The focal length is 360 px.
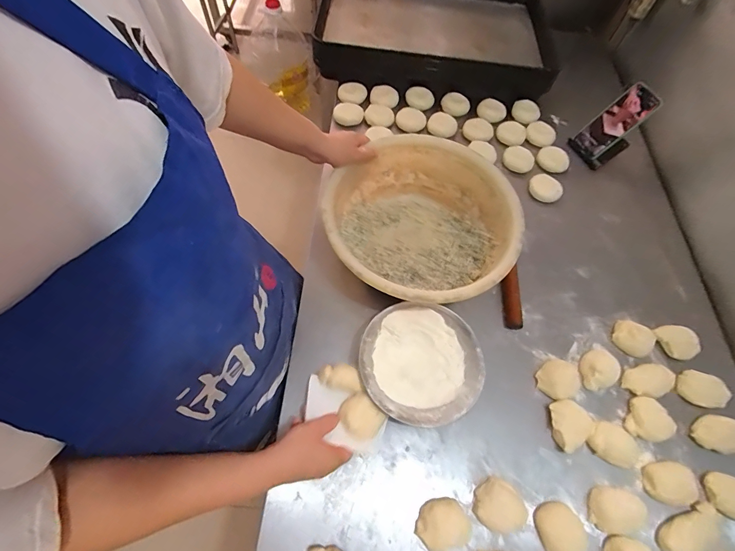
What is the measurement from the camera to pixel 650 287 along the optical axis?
662mm

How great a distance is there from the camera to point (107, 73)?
0.655 feet

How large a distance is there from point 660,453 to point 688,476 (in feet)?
0.129

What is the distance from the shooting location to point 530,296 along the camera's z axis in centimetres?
66.6

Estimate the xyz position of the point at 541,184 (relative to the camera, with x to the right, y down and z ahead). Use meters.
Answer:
(0.371, -0.194, 0.759)

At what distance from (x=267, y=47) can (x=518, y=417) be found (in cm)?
182.1

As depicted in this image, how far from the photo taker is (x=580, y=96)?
92.2cm

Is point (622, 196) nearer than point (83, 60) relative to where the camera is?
No

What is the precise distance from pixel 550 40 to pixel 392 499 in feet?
3.722

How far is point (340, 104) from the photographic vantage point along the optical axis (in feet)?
2.737

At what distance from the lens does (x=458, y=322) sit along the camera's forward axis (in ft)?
1.917

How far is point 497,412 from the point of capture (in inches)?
22.45

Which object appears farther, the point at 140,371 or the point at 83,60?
the point at 140,371

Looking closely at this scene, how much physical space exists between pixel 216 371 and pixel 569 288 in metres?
0.625

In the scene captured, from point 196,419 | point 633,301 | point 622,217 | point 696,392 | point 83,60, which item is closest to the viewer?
point 83,60

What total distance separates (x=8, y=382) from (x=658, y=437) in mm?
747

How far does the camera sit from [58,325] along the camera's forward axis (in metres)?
0.177

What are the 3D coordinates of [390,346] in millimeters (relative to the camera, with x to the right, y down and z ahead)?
(38, 115, 581)

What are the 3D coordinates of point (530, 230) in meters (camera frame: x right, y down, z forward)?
(0.336, -0.092, 0.734)

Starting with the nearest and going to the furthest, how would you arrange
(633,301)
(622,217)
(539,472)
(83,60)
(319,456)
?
(83,60)
(319,456)
(539,472)
(633,301)
(622,217)

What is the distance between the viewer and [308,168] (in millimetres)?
1273

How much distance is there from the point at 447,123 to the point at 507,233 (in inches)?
14.92
